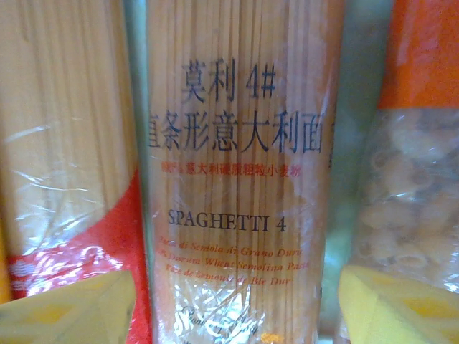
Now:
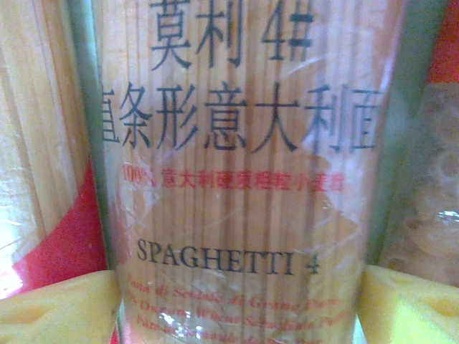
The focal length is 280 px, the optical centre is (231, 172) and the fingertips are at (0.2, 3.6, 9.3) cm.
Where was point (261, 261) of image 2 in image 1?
[248, 222]
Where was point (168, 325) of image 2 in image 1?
[187, 270]
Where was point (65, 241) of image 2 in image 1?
[120, 217]
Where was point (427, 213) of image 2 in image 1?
[374, 198]
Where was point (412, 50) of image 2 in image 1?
[363, 91]
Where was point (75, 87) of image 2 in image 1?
[131, 113]
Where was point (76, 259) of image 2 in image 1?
[125, 230]
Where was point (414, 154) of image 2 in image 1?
[366, 158]
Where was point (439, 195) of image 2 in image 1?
[380, 184]
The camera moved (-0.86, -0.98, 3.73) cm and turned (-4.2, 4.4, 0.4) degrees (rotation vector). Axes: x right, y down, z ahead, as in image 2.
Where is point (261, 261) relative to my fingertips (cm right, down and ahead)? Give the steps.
In image 1: (248, 222)
Lens distortion: small
Corrected for the turn = (248, 222) rotated by (4.2, -4.4, -0.4) degrees = (227, 201)
Shift in y = 201 - 261 = -60 px
Pixels from centre = 201 - 172 = 29 px
Depth = (focal length * move down - pixels from centre * move ahead) / shift = (280 * (-0.98) - 29 * 3.73) / (-60) = (-274.4 - 108.17) / (-60) = -382.57 / (-60) = 6.4 cm
Right of the camera = (x - centre x) * depth / focal length = (261 - 231) * 6.4 / 280 = 0.7 cm
Down from the camera = (y - centre y) * depth / focal length = (261 - 172) * 6.4 / 280 = 2.0 cm
Offset = (right, down, depth) - fingertips = (0.7, 2.0, 6.4) - (0.2, 3.6, 9.3) = (0.5, -1.6, -2.9) cm
Between the fingers? no
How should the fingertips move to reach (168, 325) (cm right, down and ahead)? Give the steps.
In image 1: (187, 270)
Lens distortion: small
Corrected for the turn = (187, 270) rotated by (4.2, -4.4, -0.4) degrees = (167, 249)
Shift in y = 249 - 325 = -76 px
Pixels from centre = 249 - 172 = 77 px
Depth = (focal length * move down - pixels from centre * move ahead) / shift = (280 * (-0.98) - 77 * 3.73) / (-76) = (-274.4 - 287.21) / (-76) = -561.61 / (-76) = 7.4 cm
Right of the camera = (x - centre x) * depth / focal length = (168 - 231) * 7.4 / 280 = -1.7 cm
Down from the camera = (y - centre y) * depth / focal length = (325 - 172) * 7.4 / 280 = 4.0 cm
Offset = (right, down, depth) - fingertips = (-1.7, 4.0, 7.4) - (0.2, 3.6, 9.3) = (-1.9, 0.4, -1.9) cm
Between the fingers? yes
